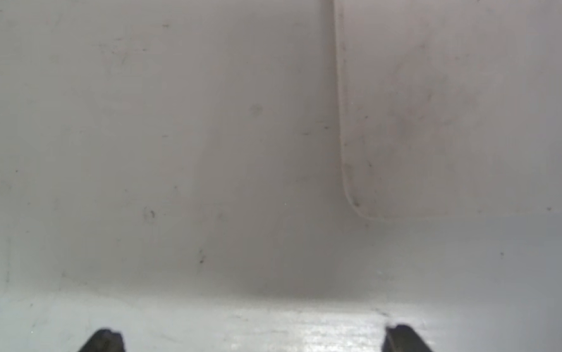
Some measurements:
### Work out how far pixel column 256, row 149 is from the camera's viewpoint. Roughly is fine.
0.13 metres.

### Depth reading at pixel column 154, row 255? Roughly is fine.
0.14 metres.

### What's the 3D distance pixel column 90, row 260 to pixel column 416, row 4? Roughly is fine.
0.12 metres.

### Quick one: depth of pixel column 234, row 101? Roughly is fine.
0.13 metres.

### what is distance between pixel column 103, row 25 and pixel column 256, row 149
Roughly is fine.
0.06 metres.

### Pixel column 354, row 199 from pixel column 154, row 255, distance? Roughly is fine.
0.06 metres.

